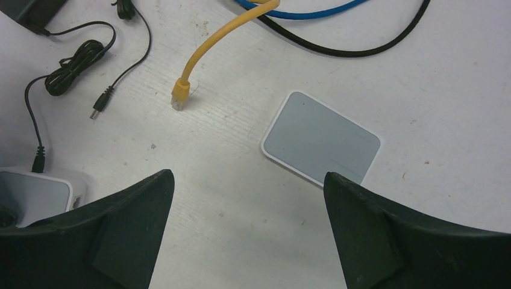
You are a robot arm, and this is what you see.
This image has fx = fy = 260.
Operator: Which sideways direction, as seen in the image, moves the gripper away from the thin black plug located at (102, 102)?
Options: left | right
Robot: right
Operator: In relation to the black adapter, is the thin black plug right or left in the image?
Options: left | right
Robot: right
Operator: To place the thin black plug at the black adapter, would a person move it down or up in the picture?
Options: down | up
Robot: up
